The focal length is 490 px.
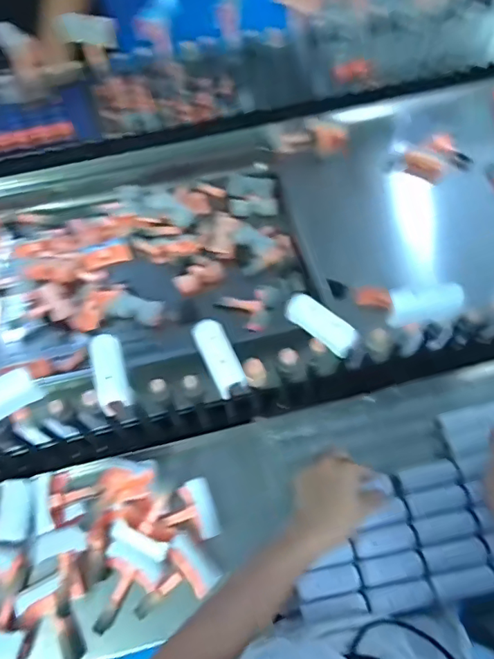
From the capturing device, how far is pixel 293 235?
88.6 cm

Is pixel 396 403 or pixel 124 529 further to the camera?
pixel 396 403

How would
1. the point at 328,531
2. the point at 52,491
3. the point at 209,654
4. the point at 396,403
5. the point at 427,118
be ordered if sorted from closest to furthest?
the point at 209,654
the point at 328,531
the point at 52,491
the point at 396,403
the point at 427,118

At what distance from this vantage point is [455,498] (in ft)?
2.129

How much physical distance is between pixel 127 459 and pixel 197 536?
0.138 m

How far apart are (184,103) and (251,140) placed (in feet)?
0.516

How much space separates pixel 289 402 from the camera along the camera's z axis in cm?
71.6

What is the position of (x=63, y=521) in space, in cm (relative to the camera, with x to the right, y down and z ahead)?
(-24.6, 25.8, 66.1)

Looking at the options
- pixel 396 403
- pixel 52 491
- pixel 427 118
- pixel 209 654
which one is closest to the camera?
pixel 209 654

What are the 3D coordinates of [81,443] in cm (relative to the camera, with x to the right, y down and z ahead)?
(-22.9, 15.8, 68.2)

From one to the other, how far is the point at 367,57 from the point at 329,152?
18.5cm

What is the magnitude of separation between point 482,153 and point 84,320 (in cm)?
103.2

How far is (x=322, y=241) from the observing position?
102.7cm

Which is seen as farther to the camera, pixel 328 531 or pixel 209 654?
pixel 328 531

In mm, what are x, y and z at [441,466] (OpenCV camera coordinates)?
(263, 186, 667)

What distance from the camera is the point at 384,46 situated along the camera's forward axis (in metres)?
0.946

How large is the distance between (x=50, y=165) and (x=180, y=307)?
462mm

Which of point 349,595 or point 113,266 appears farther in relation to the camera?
point 113,266

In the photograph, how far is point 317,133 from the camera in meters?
0.975

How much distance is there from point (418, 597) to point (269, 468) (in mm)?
239

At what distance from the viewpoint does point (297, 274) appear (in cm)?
86.3

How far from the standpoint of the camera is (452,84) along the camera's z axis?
109.9 cm

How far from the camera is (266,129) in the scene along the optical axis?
100.4 centimetres
